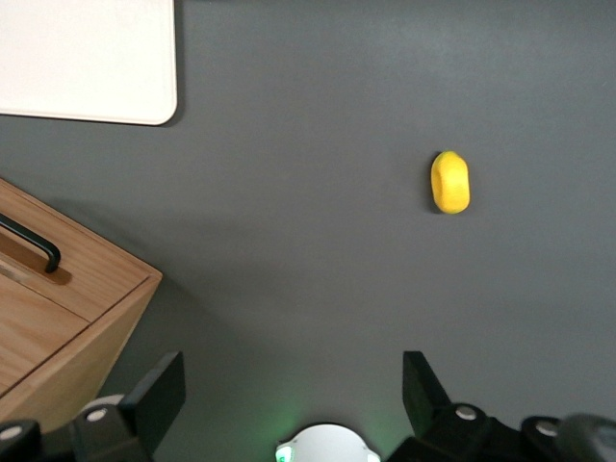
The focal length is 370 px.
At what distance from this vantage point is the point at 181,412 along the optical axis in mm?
669

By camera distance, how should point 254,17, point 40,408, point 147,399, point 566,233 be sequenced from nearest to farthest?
point 147,399 → point 40,408 → point 254,17 → point 566,233

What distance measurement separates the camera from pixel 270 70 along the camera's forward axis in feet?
1.614

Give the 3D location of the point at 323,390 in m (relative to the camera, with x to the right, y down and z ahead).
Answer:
(0.020, 0.277, 0.643)

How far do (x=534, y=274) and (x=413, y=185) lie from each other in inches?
9.45

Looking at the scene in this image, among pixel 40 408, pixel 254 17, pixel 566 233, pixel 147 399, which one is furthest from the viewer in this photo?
pixel 566 233

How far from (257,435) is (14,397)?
45.7 cm

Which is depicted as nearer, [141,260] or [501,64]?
[501,64]

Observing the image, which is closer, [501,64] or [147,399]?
[147,399]

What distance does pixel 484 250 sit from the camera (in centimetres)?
55.7

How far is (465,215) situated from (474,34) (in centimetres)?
24.0

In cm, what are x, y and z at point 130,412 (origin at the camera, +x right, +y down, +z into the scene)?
(-5.2, 5.2, 10.5)

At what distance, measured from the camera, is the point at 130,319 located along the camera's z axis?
54.0 cm

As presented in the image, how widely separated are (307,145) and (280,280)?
21.2cm

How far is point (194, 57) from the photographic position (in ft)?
1.607

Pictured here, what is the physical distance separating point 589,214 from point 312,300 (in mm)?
430

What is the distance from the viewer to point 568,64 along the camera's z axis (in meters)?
0.478

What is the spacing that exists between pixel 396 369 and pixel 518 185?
1.149 feet

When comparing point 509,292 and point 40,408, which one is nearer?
point 40,408

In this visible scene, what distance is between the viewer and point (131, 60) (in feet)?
1.614

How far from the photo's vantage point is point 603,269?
56.0cm

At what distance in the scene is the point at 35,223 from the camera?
508 millimetres

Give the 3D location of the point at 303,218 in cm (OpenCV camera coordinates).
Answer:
(-1.3, -1.8, 55.2)
